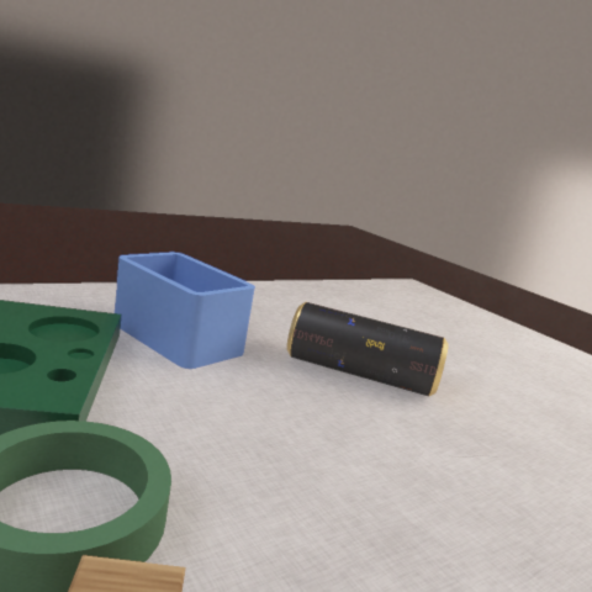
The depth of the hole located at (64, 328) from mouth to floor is 0.7 cm.
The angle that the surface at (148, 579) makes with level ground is 0°.
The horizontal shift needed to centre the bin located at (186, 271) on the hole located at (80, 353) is 11.9 cm.
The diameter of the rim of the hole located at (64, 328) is 5.2 cm.
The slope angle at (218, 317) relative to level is 90°.
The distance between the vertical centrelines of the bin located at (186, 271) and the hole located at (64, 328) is 10.4 cm.
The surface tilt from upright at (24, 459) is 0°.
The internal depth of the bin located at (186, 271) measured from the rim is 5.8 cm.
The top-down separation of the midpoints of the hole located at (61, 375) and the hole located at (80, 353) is 3.6 cm.
